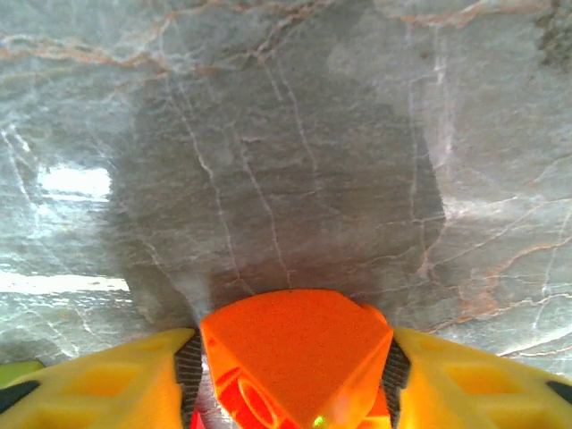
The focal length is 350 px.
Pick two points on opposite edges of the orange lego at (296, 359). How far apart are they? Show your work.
Actual size ≈ 4.0 cm
Opposite edges: (208, 359), (385, 359)
Size in the image = 385 - 208 = 177 px
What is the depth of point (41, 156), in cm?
6.2
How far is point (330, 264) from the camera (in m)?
0.080
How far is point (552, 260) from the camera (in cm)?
8.3
